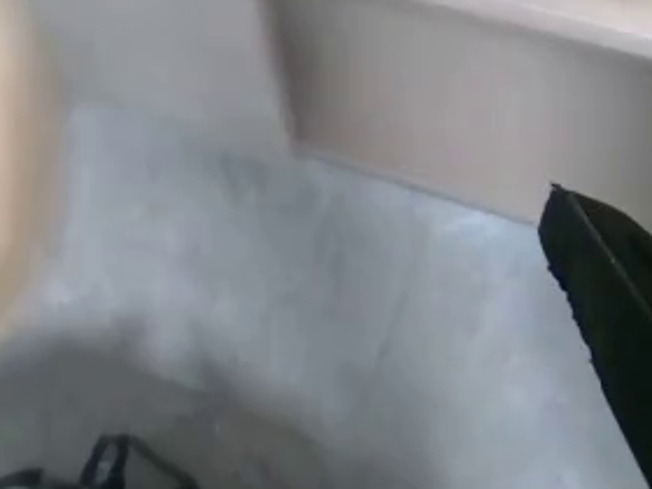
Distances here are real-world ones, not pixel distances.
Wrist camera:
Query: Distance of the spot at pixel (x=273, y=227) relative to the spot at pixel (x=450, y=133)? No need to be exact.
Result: ~24 centimeters
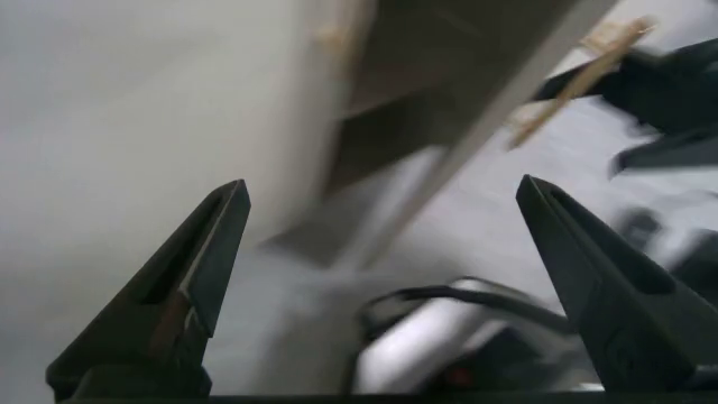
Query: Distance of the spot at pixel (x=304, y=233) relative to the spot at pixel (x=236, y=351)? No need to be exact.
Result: ~29 centimeters
